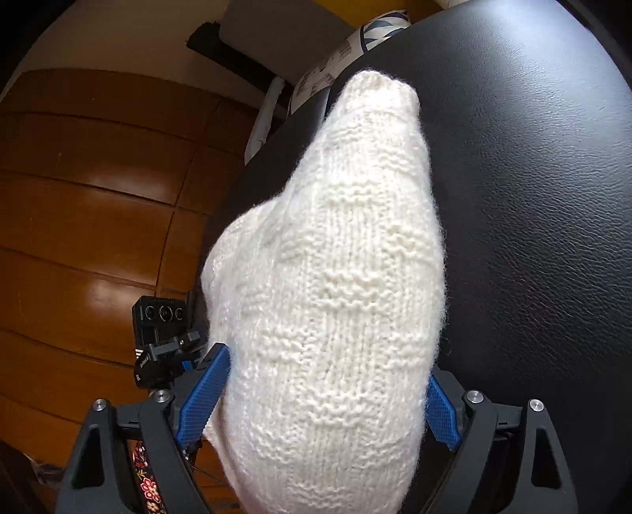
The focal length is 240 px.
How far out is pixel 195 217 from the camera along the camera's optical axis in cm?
103.0

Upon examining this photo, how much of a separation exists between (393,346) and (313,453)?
0.049 meters

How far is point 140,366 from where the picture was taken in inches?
9.64

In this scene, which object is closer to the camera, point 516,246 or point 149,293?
point 516,246

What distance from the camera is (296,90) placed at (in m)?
0.605

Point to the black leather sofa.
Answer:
(533, 178)

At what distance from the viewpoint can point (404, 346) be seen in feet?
0.262

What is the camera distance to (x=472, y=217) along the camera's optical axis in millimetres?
101

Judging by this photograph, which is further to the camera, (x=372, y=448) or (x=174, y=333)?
(x=174, y=333)

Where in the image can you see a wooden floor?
[79, 198]

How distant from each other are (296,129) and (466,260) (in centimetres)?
32.9

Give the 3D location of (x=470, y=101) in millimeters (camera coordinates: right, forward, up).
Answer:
(99, 100, 112)

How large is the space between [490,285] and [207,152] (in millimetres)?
1327

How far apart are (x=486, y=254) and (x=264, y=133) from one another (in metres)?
0.781

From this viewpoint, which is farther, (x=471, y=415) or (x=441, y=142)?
(x=441, y=142)

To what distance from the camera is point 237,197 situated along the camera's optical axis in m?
0.551

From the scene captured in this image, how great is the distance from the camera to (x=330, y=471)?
0.069 m

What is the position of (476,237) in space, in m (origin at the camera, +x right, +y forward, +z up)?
(0.079, 0.098, 0.019)

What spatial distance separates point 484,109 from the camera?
9.2 cm
